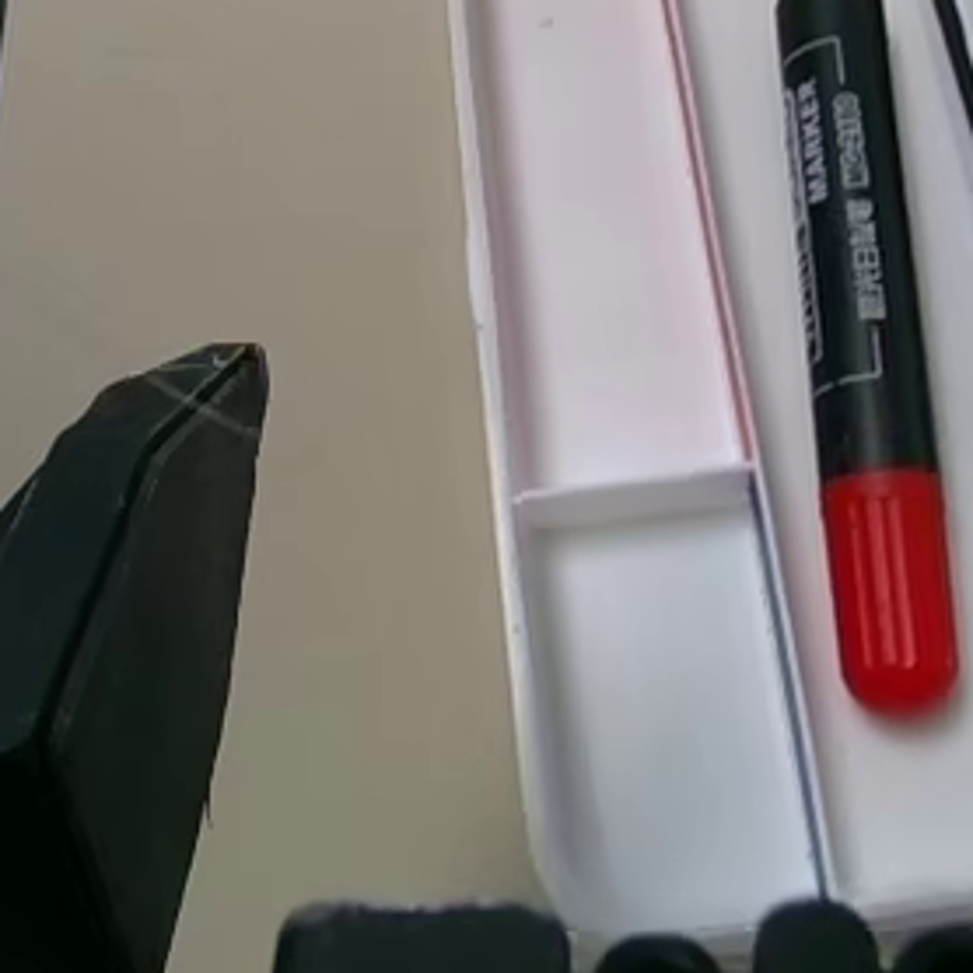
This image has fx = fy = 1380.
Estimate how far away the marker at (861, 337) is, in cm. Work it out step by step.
True size ≈ 1.7 cm
Endpoints: (807, 343), (922, 331)
Apparent size = √((922 − 807)² + (343 − 331)²) = 116 px
Distance = focal length × true size / apparent size = 1380 × 1.7 / 116 = 20.2 cm
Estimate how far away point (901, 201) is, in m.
0.217
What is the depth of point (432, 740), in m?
0.199
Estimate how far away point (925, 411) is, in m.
0.203
